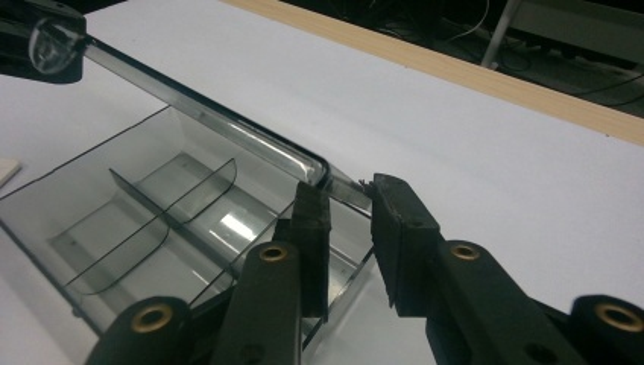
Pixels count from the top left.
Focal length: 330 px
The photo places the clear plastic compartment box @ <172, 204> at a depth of 0.206 m.
